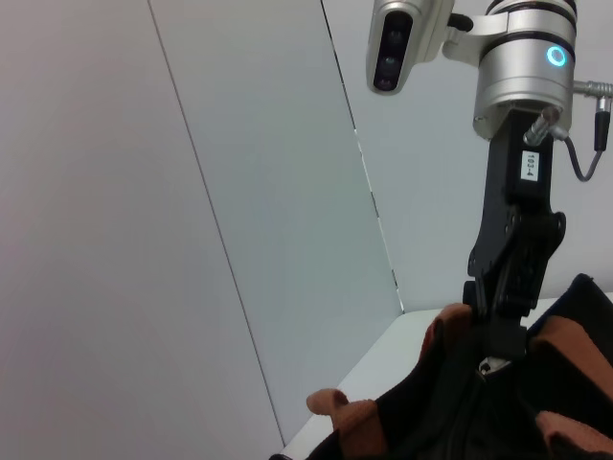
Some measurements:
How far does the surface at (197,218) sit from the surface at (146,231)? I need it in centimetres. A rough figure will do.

About 7 cm

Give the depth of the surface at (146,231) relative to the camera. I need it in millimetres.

About 527 mm

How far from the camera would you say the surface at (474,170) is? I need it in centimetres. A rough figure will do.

About 87 cm

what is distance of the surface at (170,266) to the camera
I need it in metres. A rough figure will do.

About 0.54 m

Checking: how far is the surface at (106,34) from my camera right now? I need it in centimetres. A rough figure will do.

About 53 cm

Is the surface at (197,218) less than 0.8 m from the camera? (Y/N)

Y

